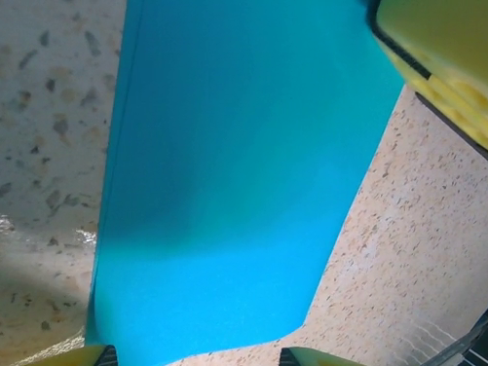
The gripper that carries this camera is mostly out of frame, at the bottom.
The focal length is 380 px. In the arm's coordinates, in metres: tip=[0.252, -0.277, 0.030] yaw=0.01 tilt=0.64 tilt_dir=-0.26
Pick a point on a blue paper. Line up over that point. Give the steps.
Blue paper: at (256, 96)
Going straight down, the gripper lands at: (156, 310)
Offset right in the image ≈ 0.031 m
Offset up in the image ≈ 0.055 m
Image right, in the arm's axes = (cos(yaw), sin(yaw)) = (cos(0.01), sin(0.01)) = (1.000, 0.010)
Image up, in the arm's axes = (-sin(yaw), cos(yaw)) = (-0.010, 1.000)
Move = offset right * image right + offset up * image up = 0.031 * (1.000, 0.010) + 0.055 * (-0.010, 1.000) = (0.030, 0.055) m
Goal = tip + move = (0.252, -0.277) + (0.030, 0.055) = (0.282, -0.222) m
Length of the move = sqrt(0.030^2 + 0.055^2) = 0.063 m
Lined up before the move (within 0.02 m)? 0.063 >= 0.02, so no
